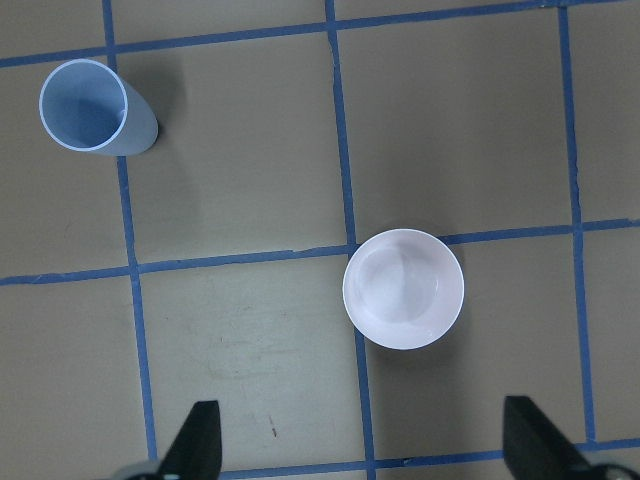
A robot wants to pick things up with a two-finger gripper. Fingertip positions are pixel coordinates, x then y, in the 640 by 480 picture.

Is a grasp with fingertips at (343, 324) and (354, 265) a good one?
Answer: No

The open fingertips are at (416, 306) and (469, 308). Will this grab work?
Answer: Yes

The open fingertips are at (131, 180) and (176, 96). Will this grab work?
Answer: No

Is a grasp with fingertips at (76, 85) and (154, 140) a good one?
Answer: No

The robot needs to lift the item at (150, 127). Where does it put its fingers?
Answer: [[78, 156], [117, 68]]

